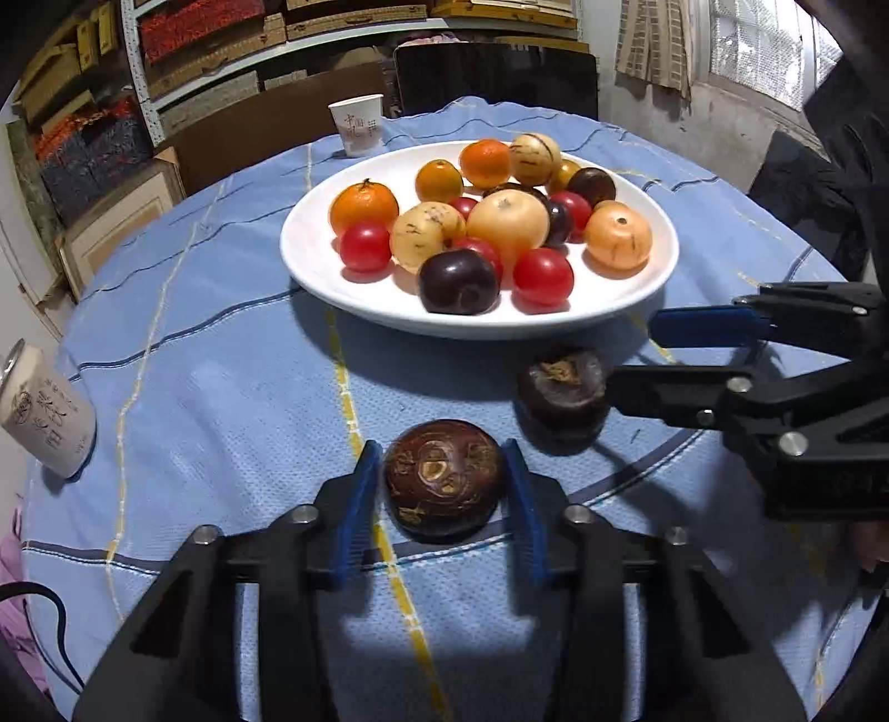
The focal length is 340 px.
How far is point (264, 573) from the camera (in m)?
0.055
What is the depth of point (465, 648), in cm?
8.4
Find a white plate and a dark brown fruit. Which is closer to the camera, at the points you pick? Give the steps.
White plate: pixel (310, 256), depth ≈ 18.2 cm
Dark brown fruit: pixel (443, 470), depth ≈ 10.3 cm
Depths: 10.3 < 18.2
Closer: dark brown fruit
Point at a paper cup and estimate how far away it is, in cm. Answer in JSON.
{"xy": [356, 116], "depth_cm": 34.4}
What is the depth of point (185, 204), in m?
0.418
